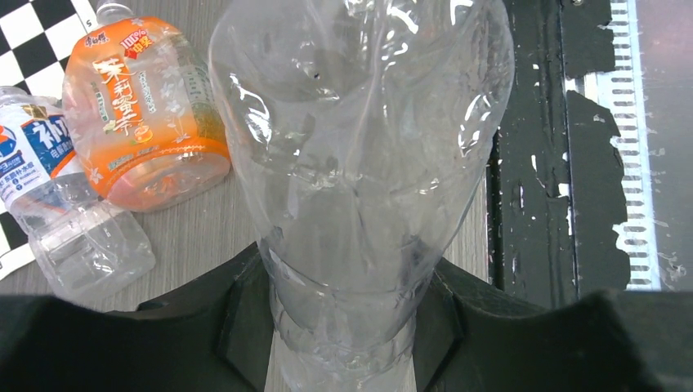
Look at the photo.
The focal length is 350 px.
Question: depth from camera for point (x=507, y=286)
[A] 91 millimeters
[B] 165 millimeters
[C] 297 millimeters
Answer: C

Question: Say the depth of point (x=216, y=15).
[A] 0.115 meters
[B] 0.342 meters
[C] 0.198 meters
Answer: B

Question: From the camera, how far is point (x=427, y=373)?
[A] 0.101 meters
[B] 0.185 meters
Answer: A

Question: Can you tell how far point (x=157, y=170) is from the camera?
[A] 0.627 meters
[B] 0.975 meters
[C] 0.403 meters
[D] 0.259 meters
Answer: D

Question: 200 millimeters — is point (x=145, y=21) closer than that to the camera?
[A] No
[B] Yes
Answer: A

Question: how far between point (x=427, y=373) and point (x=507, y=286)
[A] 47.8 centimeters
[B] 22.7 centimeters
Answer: B

